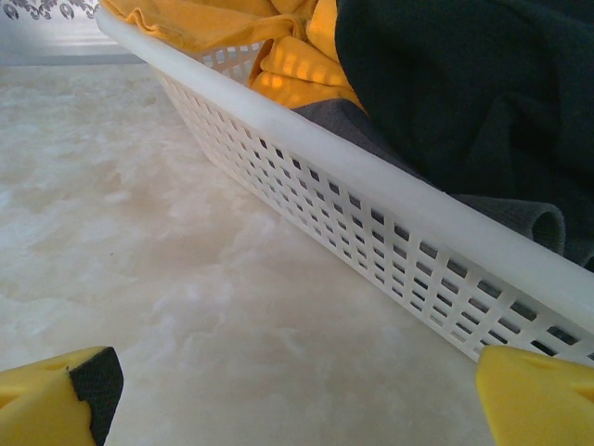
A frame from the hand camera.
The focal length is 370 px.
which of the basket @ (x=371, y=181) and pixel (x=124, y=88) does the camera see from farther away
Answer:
pixel (x=124, y=88)
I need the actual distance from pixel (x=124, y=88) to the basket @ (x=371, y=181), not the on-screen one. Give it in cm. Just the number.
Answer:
34.1
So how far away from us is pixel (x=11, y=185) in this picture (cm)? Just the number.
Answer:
26.1
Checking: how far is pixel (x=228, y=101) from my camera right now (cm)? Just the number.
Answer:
13.3
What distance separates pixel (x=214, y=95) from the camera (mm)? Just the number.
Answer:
138
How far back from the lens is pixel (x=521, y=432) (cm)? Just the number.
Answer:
7.7
